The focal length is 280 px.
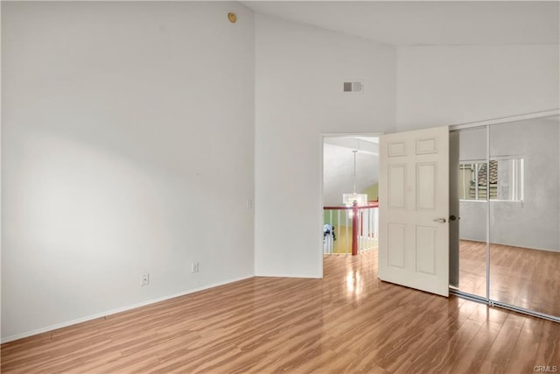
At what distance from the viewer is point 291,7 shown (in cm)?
364

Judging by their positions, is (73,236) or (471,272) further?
(471,272)

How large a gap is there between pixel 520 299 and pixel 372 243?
117 inches

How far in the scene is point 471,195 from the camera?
3.40m

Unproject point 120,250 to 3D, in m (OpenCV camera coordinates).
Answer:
(-1.72, 0.68, 3.01)

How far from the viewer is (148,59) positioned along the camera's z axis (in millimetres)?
3180

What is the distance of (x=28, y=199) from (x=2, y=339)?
1216mm

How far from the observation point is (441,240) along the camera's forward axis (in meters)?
3.43

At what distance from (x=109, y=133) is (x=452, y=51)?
4.14 metres

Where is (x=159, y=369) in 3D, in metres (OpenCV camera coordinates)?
(-0.89, 1.34, 2.06)

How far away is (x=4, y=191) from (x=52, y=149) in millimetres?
505

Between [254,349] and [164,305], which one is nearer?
[254,349]

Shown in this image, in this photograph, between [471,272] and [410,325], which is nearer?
[410,325]

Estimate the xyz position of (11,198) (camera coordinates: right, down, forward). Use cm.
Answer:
(-234, 10, 243)

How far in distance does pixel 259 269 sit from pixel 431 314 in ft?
7.55

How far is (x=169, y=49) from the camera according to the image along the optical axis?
3346 millimetres

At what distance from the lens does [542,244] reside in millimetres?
2963

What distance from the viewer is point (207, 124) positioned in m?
3.71

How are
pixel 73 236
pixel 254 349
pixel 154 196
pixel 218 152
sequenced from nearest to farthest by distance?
pixel 254 349 → pixel 73 236 → pixel 154 196 → pixel 218 152

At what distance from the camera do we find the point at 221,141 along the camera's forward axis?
3.86m

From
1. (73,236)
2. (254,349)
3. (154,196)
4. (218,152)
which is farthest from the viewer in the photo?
(218,152)

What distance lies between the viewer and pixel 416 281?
3.63 metres

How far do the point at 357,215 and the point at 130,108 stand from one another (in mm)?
4244
